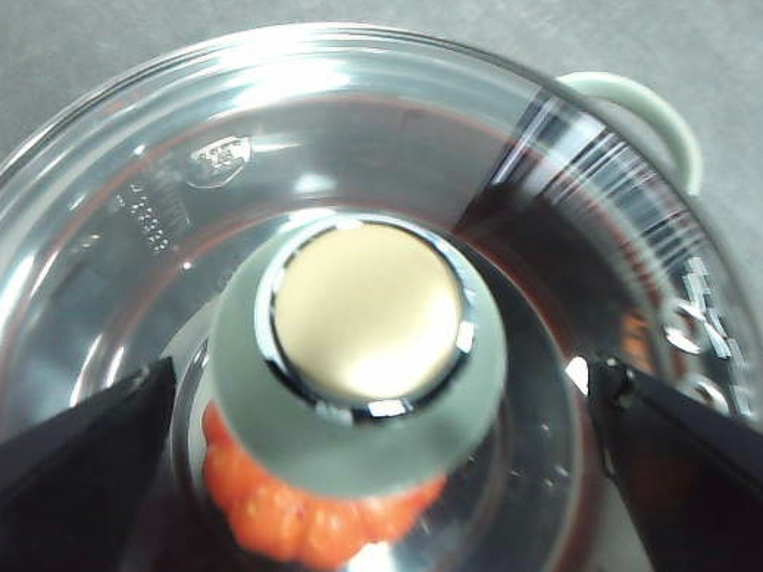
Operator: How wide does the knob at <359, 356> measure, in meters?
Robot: I'd estimate 0.04 m.
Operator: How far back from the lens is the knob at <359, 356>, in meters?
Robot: Looks like 0.14 m.
